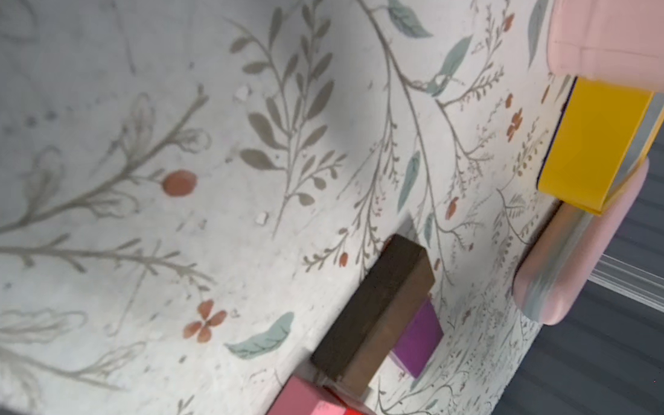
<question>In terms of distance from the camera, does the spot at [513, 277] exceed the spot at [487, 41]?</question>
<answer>Yes.</answer>
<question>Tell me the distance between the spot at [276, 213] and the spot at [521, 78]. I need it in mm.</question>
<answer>158 mm.</answer>
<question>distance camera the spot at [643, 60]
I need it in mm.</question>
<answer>201 mm.</answer>
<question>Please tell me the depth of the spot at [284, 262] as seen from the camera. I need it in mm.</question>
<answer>121 mm.</answer>
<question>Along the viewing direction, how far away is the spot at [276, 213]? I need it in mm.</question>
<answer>110 mm.</answer>
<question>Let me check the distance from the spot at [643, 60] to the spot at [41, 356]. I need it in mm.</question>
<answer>248 mm.</answer>
